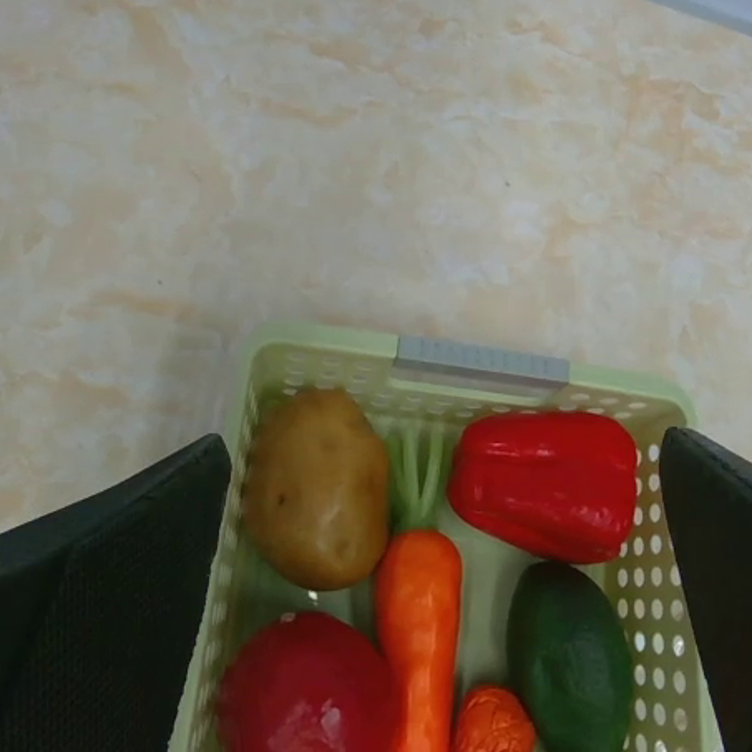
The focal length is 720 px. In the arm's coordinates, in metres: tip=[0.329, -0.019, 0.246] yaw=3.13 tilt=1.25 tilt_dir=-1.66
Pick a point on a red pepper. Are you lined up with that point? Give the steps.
Red pepper: at (542, 490)
Going straight down, the gripper lands at: (345, 544)
Gap right in the image ≈ 0.086 m
Gap up in the image ≈ 0.025 m
Image right, in the arm's axes = (cos(yaw), sin(yaw)) = (cos(3.13), sin(3.13)) = (-1.000, 0.012)
Image up, in the arm's axes = (-sin(yaw), cos(yaw)) = (-0.012, -1.000)
Move = gap right * image right + gap up * image up = 0.086 * (-1.000, 0.012) + 0.025 * (-0.012, -1.000) = (-0.086, -0.024) m
Goal = tip + move = (0.329, -0.019) + (-0.086, -0.024) = (0.243, -0.043) m
Length of the move = sqrt((-0.086)^2 + (-0.024)^2) = 0.089 m
Lined up (within 0.02 m)? 0.089 >= 0.02, so no
